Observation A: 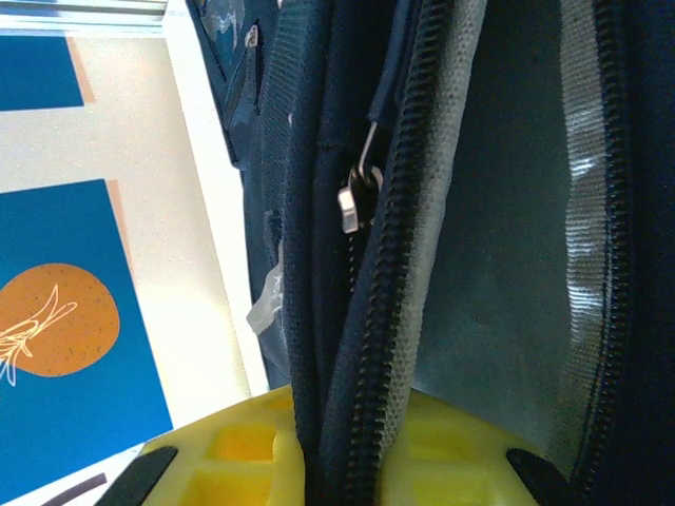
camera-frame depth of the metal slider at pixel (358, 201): 6.9 cm
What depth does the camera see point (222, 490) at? 6.0 cm
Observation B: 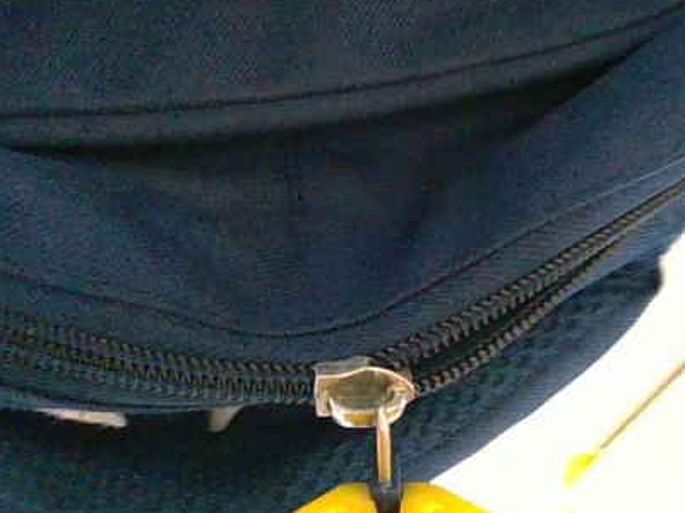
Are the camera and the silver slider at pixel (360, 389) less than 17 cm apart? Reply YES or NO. YES
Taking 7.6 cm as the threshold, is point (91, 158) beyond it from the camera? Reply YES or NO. YES
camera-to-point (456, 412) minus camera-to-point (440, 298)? 4.0 cm
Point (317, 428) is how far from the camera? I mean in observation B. 16.0 cm
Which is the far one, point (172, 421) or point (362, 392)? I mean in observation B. Point (172, 421)
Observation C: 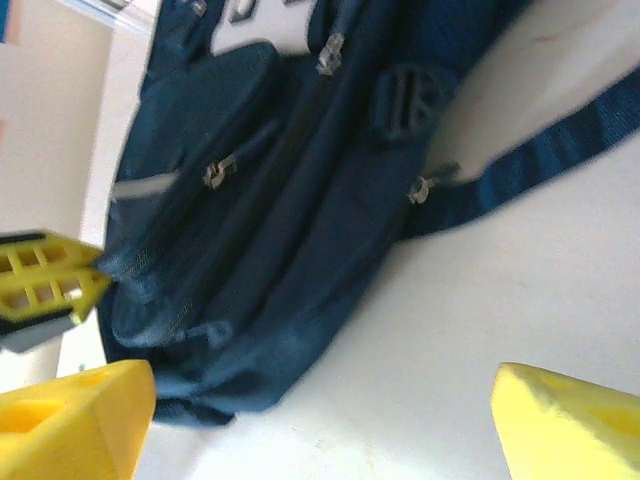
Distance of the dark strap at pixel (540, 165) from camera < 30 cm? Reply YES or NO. YES
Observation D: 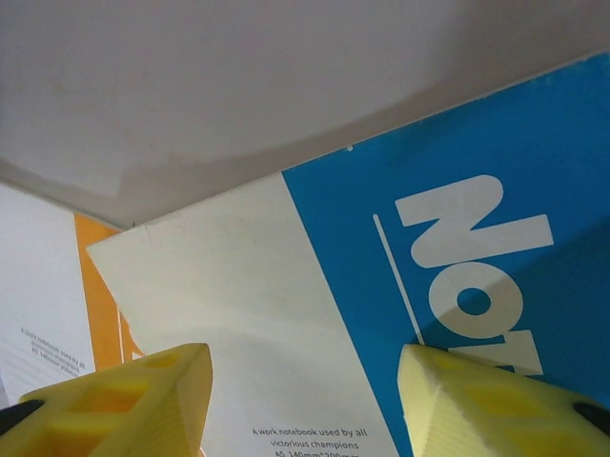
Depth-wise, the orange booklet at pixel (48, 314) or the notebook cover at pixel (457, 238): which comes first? The notebook cover
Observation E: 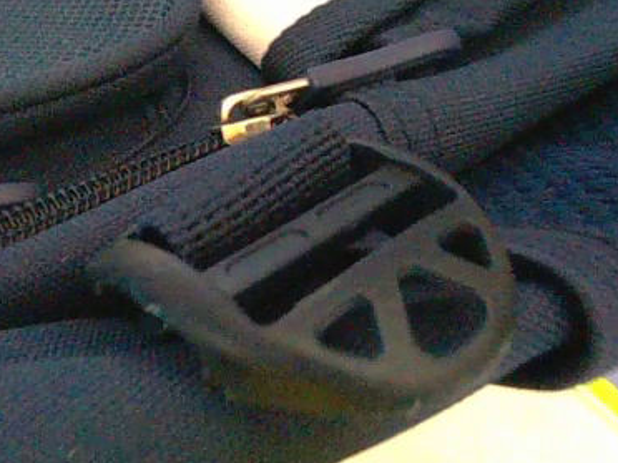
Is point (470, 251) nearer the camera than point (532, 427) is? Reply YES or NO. YES
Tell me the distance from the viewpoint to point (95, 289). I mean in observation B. 12.0 cm
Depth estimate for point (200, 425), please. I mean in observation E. 6.3 cm
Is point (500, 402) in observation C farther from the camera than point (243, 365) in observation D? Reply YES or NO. NO
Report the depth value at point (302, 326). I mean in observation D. 10.2 cm
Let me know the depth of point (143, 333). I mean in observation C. 20.7 cm
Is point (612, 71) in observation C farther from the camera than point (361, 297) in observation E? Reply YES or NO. YES
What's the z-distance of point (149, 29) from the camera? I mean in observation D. 8.9 cm
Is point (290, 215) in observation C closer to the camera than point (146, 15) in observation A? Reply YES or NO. YES
